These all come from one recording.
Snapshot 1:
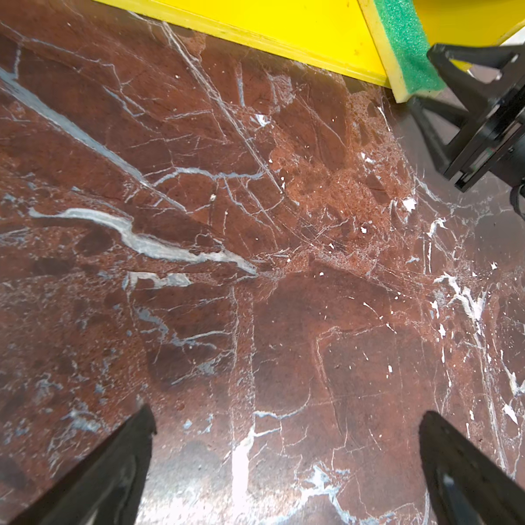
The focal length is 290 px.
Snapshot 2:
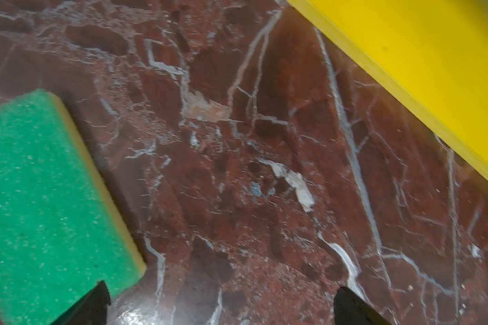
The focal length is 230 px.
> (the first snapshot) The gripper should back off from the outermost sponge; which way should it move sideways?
Left
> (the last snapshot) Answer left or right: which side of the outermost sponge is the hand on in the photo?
Right
